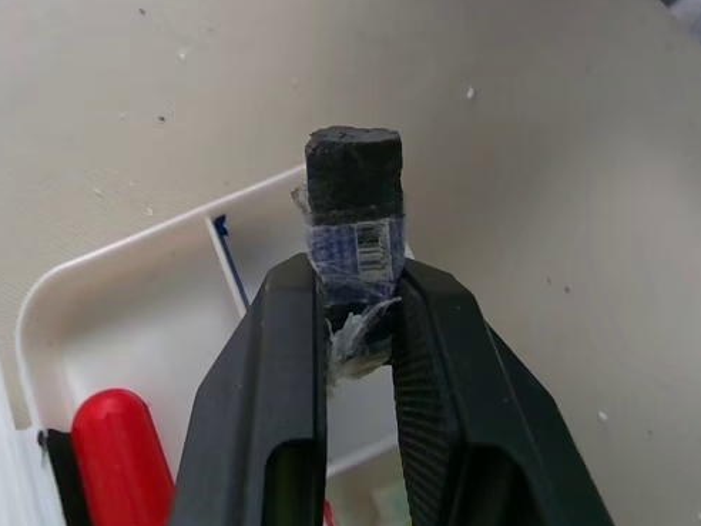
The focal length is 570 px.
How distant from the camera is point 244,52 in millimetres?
166

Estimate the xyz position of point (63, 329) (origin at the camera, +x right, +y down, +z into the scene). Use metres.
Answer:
(-0.073, 0.017, 0.139)

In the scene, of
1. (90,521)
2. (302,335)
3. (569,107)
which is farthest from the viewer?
(569,107)

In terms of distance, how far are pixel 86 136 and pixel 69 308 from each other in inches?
2.10

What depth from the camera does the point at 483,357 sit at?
7.1 cm

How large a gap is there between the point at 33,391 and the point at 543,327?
0.399 ft

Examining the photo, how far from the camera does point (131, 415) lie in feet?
0.402

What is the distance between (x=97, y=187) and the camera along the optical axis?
0.510 ft

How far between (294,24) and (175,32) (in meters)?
0.037

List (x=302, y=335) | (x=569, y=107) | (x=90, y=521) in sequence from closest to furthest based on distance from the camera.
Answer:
(x=302, y=335) → (x=90, y=521) → (x=569, y=107)

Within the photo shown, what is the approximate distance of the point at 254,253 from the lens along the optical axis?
5.64 inches

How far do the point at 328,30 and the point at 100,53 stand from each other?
2.83 inches

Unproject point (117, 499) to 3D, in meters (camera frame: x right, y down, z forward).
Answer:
(-0.048, 0.049, 0.113)

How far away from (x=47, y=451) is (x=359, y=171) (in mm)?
94

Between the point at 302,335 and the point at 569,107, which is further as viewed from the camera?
the point at 569,107

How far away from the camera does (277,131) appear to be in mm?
158

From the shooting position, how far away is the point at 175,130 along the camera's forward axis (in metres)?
0.159

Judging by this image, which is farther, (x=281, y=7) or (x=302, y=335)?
(x=281, y=7)

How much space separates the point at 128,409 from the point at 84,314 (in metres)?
0.033

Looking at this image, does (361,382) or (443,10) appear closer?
(361,382)

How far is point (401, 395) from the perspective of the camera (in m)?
0.085

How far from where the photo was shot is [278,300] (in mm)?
78

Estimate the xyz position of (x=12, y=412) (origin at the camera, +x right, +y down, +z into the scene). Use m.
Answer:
(-0.083, 0.037, 0.132)
